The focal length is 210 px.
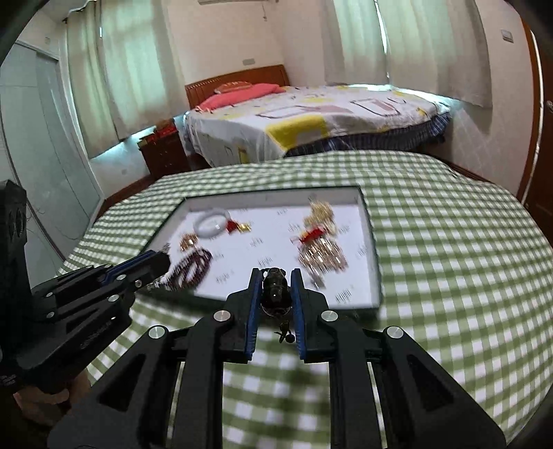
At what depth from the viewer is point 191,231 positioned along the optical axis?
36.7 centimetres

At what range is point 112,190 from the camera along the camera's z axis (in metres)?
2.079

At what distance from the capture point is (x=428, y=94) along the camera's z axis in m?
1.067

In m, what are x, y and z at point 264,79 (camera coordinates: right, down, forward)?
(-0.153, -1.898, 2.373)

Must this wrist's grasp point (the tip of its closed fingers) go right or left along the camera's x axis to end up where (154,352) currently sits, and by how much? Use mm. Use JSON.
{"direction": "left", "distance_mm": 43}

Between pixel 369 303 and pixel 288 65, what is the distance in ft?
10.150

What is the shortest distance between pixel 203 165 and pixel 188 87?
1013mm

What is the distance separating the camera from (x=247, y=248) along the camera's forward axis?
0.994 ft

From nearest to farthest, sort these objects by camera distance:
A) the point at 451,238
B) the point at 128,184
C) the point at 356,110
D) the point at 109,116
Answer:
the point at 451,238 < the point at 356,110 < the point at 109,116 < the point at 128,184

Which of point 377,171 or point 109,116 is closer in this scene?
point 377,171

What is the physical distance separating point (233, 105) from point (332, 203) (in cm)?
191.1

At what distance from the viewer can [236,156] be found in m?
0.897

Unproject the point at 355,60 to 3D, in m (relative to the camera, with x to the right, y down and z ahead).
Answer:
(0.713, -1.457, 1.403)

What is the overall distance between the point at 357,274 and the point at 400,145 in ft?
3.205

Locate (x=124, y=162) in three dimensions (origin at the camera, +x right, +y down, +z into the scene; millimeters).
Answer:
(-1833, -728, 2021)

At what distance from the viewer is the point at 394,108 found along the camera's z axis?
2.948ft

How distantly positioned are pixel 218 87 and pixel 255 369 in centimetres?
262.0

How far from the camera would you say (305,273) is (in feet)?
0.822

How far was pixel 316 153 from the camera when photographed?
692 mm

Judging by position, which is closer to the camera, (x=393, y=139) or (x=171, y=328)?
(x=171, y=328)

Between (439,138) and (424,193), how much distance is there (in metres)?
1.425

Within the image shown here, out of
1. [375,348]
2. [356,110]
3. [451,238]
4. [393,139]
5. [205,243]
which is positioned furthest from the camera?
[393,139]

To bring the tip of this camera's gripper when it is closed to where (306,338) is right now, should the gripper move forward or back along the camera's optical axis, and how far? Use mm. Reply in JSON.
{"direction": "back", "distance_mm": 61}

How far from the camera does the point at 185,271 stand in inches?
11.12

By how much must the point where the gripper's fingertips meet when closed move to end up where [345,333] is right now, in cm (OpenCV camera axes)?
(2.4, 0.3, -6.3)

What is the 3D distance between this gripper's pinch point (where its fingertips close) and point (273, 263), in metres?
0.145

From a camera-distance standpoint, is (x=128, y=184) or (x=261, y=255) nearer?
(x=261, y=255)
